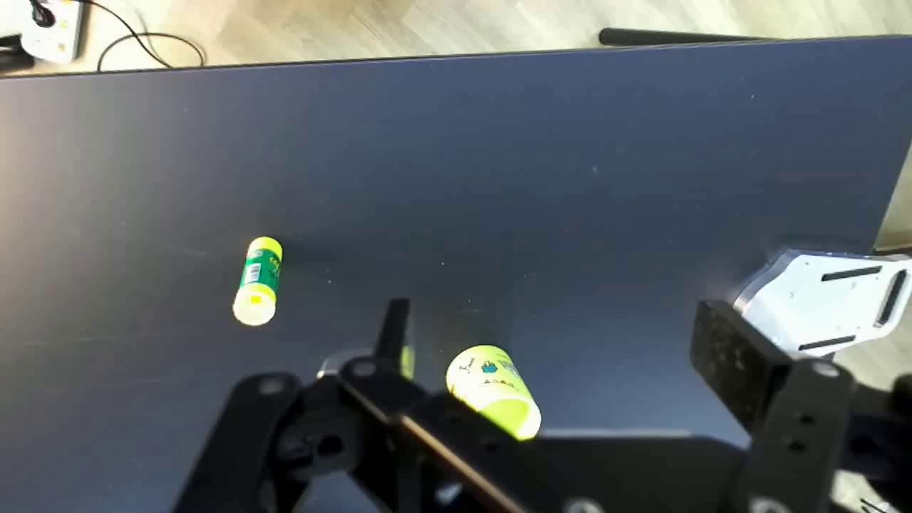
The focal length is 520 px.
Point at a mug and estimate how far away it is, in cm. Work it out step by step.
Pixel: (489, 377)
Edge pixels: (455, 357), (541, 416)
Apparent size = √((541 - 455)² + (416 - 357)²) = 104 px
Actual size ≈ 11.8 cm
Depth = focal length × actual size / apparent size = 520 × 11.8 / 104 = 59.0 cm
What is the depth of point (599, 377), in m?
0.700
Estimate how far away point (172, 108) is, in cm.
44.5
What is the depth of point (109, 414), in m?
0.552
